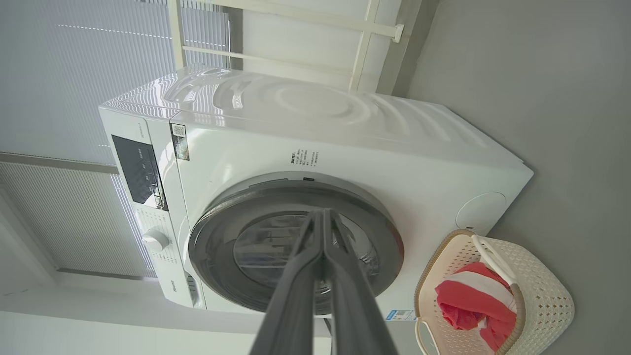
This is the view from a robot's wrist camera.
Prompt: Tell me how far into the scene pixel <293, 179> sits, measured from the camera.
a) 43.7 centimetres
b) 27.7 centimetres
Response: a

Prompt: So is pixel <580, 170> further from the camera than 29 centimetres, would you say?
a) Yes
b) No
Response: a

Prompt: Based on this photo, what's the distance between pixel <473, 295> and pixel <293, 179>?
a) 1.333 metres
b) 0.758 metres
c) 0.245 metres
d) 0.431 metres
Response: d

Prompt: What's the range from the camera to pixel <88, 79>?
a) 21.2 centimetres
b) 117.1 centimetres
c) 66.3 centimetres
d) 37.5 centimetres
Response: b

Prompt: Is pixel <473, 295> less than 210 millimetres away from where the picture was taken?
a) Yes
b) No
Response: b

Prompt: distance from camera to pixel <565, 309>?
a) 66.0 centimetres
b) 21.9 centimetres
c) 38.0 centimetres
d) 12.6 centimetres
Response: c

